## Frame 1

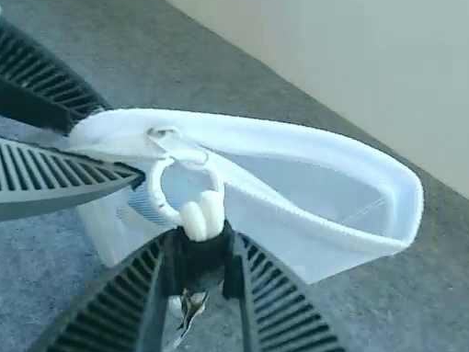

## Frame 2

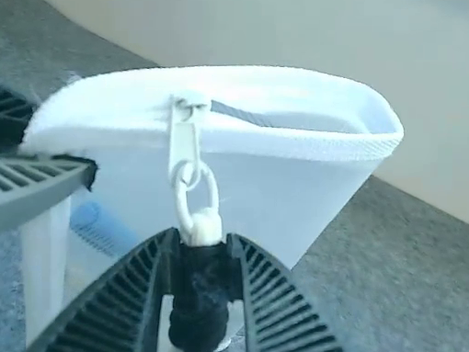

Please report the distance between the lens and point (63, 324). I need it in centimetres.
About 8.3 cm from the camera.

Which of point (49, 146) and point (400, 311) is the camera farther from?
Point (400, 311).

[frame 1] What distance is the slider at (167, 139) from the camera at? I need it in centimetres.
I'd say 15.1 cm.

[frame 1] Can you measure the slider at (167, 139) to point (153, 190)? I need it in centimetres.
Approximately 1.9 cm.

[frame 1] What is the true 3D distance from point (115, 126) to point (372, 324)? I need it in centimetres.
Straight line: 27.8 cm.

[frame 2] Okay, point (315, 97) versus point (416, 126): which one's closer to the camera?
point (315, 97)

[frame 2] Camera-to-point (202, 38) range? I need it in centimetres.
About 55.0 cm.

